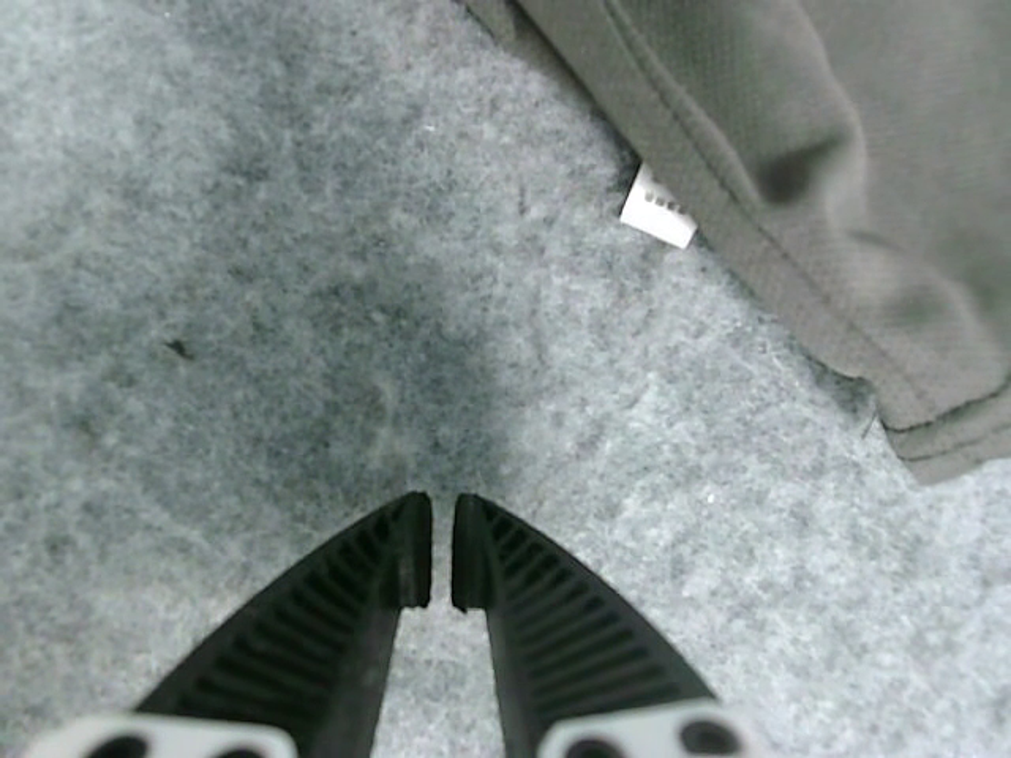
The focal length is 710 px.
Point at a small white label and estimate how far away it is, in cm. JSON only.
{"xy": [656, 207], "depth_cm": 13.7}
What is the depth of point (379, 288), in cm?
13.2
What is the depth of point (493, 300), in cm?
13.4
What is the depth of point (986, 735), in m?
0.140
